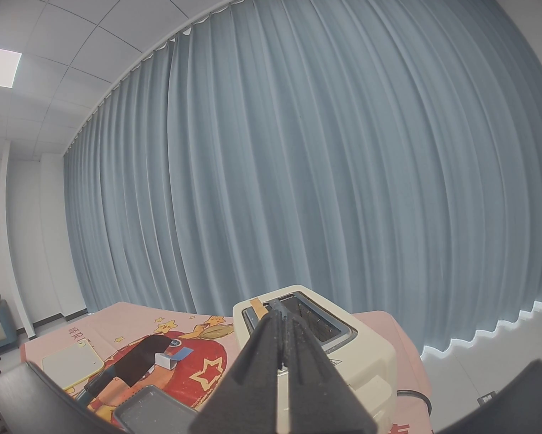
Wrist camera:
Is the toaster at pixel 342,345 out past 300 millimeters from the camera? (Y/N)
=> N
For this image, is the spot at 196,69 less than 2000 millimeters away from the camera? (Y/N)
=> Y
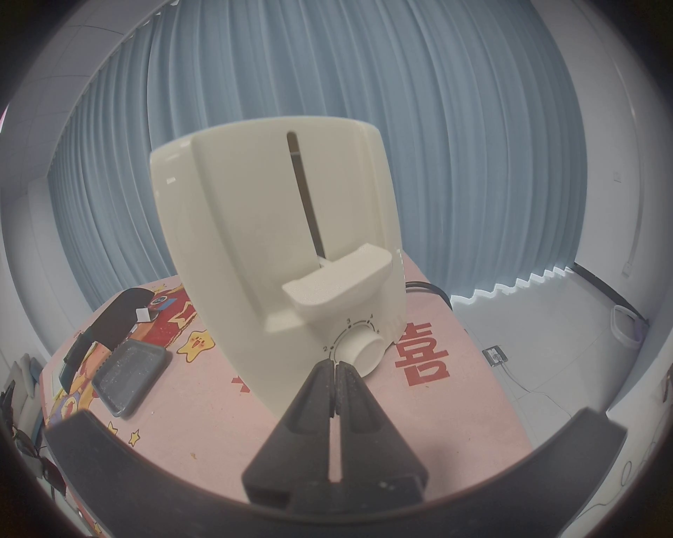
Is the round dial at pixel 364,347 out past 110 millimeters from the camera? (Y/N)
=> N
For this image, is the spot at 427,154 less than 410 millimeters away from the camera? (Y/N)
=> N
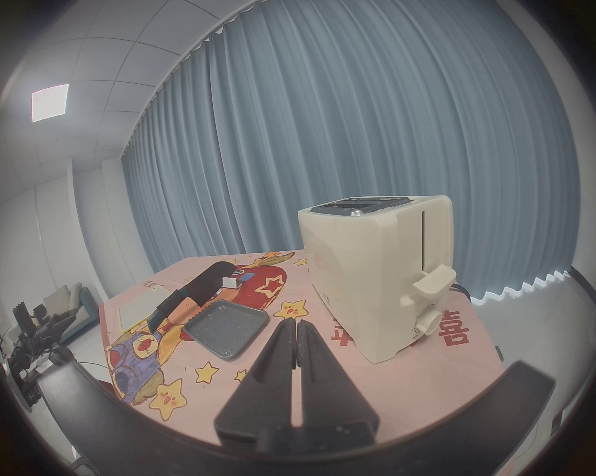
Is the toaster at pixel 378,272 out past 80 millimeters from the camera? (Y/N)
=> Y
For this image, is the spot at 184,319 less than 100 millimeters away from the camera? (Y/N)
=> N
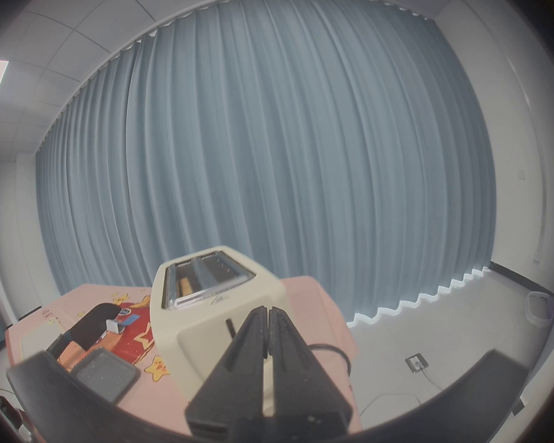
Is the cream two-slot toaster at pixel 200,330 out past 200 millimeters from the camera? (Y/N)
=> N
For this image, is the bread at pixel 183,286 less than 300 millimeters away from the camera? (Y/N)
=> Y
